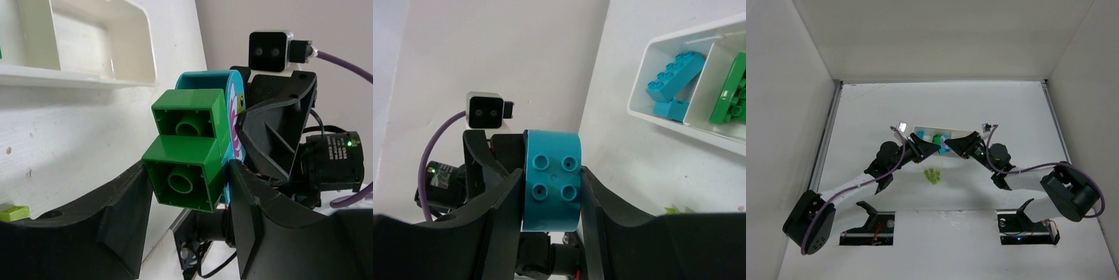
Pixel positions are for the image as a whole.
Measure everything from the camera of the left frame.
Could you work out how far sideways the hand needs to shift to line up with the dark green brick @ [187, 155]?
Answer:
Left by 0.3 centimetres.
Range to the dark green brick @ [187, 155]?
A: 12.5 centimetres B: 6.8 centimetres
Answer:
A
